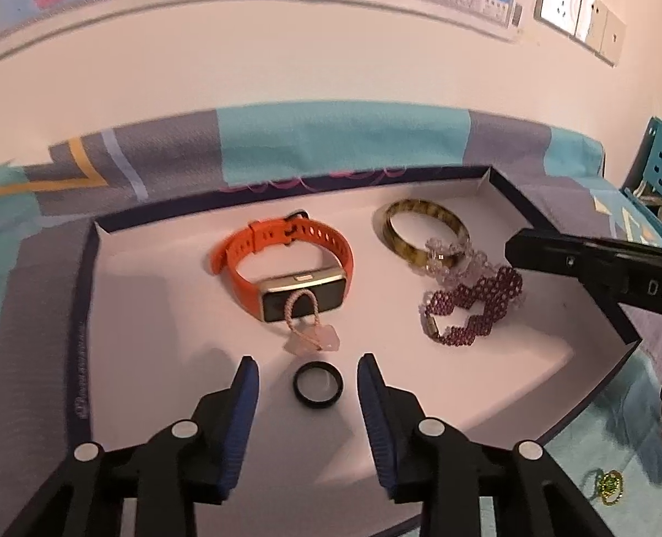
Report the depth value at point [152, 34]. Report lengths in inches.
It's roughly 7.0 inches from the lens.

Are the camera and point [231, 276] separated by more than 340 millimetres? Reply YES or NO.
NO

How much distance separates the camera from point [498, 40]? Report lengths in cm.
Around 27.0 centimetres.

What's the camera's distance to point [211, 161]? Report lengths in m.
0.249 metres, roughly.

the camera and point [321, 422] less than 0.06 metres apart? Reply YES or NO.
NO

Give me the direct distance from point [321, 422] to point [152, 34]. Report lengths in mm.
About 270 millimetres, straight-line.

